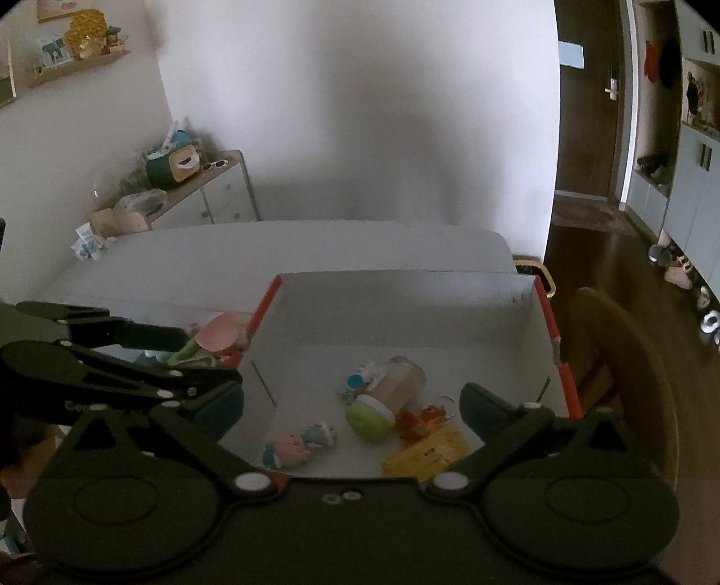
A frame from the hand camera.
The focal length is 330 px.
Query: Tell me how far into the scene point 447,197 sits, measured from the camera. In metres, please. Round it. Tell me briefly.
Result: It's about 1.13 meters away.
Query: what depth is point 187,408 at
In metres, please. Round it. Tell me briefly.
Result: Around 0.08 meters.
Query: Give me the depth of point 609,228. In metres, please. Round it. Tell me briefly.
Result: That's 1.74 meters.
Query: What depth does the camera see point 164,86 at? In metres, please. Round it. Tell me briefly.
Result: About 1.02 meters.
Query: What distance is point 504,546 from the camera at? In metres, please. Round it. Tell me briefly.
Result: Maybe 0.04 meters.
